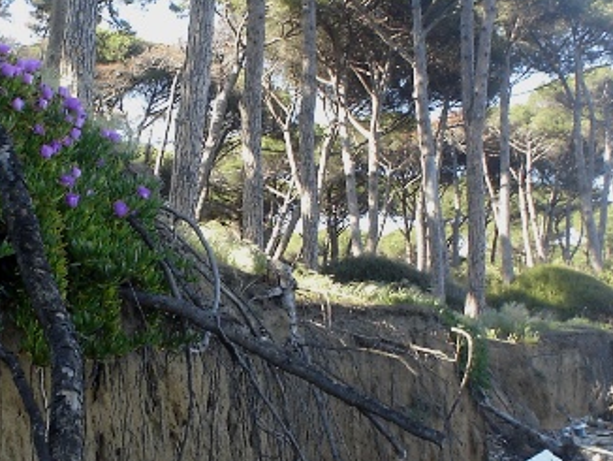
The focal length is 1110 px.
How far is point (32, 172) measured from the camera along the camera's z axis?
3681mm

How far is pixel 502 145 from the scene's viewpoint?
32.4m

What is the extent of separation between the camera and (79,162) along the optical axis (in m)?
4.27

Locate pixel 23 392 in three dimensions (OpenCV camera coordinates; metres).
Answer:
(-0.56, 0.32, 2.14)

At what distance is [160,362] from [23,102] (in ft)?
4.96

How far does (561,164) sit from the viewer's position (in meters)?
44.6

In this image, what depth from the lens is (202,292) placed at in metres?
4.99

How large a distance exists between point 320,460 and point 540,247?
37.1 meters

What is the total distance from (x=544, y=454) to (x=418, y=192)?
79.2ft

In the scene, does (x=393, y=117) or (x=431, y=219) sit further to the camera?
(x=393, y=117)

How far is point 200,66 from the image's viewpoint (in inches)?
544

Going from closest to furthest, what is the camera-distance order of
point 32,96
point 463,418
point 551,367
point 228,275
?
point 32,96
point 228,275
point 463,418
point 551,367

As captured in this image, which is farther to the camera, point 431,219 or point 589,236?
point 589,236

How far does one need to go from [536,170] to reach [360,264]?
25823mm

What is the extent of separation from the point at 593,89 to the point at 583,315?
721 inches

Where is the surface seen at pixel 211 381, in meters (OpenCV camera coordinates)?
(-0.46, 0.73, 5.31)

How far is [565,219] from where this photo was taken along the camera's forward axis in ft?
172

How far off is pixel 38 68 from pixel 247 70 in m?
12.9

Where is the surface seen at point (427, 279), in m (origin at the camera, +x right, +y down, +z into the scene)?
(2.47, 1.03, 23.30)

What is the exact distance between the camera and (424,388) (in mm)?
14093

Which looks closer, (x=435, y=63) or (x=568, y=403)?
(x=568, y=403)

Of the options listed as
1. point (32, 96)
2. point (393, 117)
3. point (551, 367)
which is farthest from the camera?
point (393, 117)

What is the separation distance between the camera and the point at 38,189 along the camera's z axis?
144 inches
